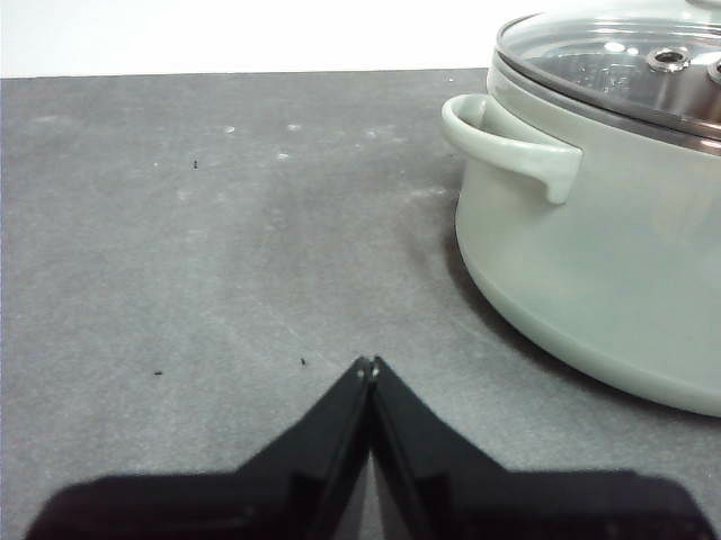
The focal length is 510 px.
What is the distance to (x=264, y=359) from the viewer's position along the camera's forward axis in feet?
0.884

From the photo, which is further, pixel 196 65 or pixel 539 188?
pixel 196 65

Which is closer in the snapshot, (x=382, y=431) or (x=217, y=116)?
(x=382, y=431)

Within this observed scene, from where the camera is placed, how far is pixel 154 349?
272 millimetres

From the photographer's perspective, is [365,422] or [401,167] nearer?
[365,422]

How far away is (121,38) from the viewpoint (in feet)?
2.125

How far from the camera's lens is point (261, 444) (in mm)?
228

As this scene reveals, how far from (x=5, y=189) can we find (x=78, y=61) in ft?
1.091

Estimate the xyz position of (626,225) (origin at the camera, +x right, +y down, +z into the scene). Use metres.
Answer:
(0.100, -0.018, 0.199)

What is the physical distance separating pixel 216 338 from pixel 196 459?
0.074 m

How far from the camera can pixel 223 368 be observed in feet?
0.863

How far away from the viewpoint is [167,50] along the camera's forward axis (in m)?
0.664

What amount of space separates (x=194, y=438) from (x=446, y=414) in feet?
0.382

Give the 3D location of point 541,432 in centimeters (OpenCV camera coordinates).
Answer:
(8.0, 7.5, 23.8)

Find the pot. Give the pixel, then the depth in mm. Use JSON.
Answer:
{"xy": [597, 249], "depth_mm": 211}

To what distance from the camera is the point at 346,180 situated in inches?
17.35

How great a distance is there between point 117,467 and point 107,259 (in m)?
0.162

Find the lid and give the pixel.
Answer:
[614,57]

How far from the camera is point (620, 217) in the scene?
200 mm
